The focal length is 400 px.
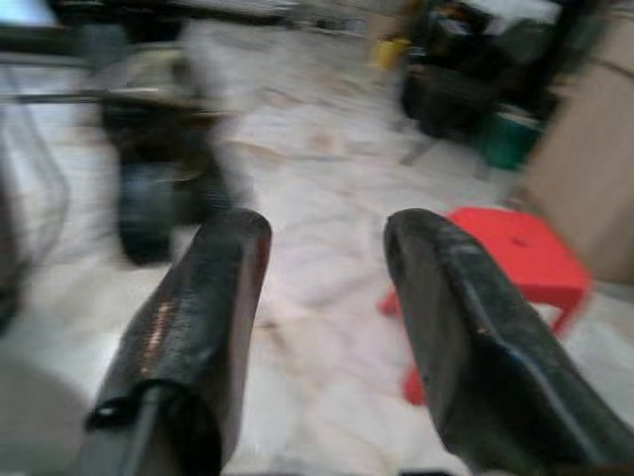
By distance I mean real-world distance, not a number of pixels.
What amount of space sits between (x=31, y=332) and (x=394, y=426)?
913 millimetres

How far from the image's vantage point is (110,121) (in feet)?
0.554

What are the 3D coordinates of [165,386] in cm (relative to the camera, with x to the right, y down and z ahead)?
(-3.4, 3.4, 8.7)

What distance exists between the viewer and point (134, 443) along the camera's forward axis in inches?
3.00

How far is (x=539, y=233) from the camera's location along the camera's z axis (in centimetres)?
96.0

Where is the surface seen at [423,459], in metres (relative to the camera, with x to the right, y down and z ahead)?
(0.240, 0.525, 0.909)

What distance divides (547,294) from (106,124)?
907 millimetres

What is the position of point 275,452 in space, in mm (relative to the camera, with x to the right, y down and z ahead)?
(-97, 482, 859)

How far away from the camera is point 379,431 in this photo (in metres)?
0.932

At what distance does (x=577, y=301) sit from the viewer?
0.863 m

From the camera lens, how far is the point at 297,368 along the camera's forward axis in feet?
3.330

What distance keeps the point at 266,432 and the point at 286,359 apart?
19.1cm

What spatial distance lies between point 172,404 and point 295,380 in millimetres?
964

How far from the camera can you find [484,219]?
3.135 ft

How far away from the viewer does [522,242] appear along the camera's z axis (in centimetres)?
92.0

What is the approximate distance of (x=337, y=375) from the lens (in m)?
1.021

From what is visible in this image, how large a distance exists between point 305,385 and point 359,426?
6.29 inches
